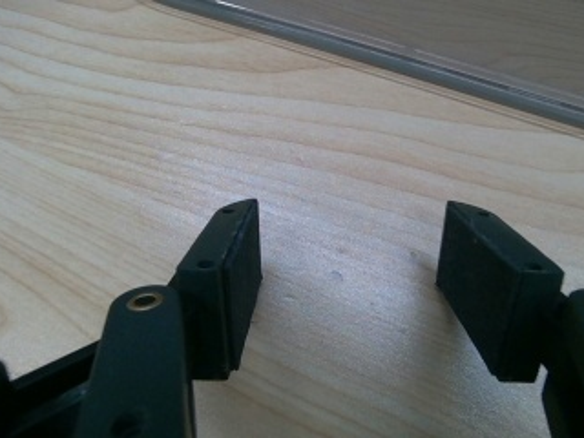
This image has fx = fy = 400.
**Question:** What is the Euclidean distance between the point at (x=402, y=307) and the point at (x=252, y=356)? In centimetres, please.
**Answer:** Approx. 4.2cm.

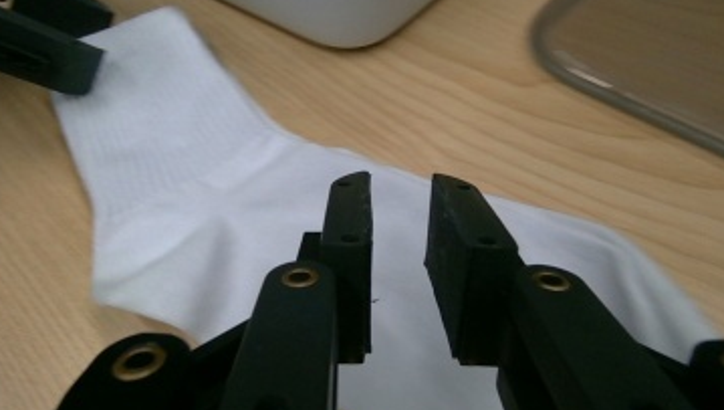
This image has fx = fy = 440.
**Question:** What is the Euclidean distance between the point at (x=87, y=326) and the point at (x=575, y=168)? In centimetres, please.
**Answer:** Approx. 18.8cm.

